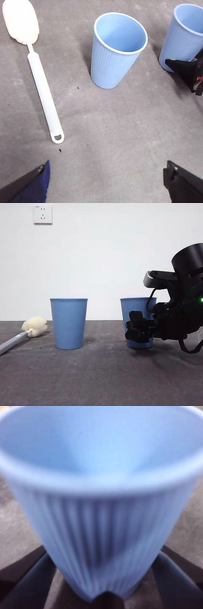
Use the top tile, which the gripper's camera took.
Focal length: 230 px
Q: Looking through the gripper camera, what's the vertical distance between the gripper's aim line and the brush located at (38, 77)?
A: up 0.9 cm
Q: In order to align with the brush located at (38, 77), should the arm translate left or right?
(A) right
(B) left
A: (B) left
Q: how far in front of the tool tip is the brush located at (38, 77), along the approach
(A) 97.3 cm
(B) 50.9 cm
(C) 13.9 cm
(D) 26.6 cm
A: (D) 26.6 cm
